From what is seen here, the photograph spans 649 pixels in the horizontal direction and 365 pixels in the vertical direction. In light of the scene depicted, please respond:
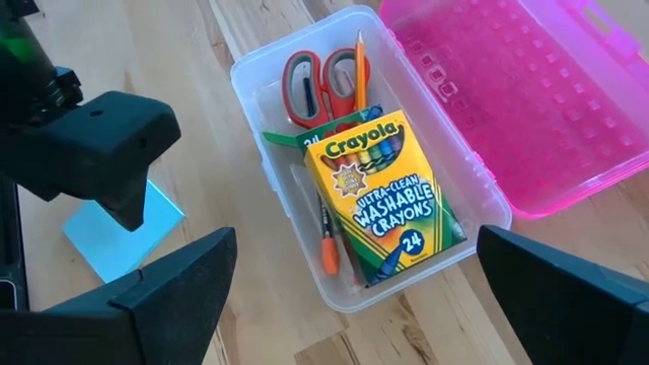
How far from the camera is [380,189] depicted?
8.12 inches

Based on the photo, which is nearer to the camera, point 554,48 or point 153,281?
point 153,281

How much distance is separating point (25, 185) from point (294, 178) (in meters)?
0.167

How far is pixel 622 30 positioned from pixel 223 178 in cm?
31.6

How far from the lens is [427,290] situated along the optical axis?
234mm

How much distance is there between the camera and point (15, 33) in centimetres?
14.1

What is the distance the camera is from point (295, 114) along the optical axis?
26.9 cm

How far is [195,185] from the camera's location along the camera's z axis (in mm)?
284

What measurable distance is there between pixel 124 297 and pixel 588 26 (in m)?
0.336

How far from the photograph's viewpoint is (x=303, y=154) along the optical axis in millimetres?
236

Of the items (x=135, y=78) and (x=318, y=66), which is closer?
(x=318, y=66)

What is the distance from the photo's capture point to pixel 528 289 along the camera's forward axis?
0.274 feet

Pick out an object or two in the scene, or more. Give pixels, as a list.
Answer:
- clear box [305, 233]

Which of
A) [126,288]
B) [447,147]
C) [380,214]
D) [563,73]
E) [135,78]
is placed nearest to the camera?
[126,288]

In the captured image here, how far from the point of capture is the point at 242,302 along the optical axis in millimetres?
247

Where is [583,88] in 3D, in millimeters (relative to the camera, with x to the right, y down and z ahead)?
(205, -77, 262)

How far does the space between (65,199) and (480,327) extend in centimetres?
36.0

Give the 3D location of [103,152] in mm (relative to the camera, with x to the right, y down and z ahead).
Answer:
(-94, -13, 136)
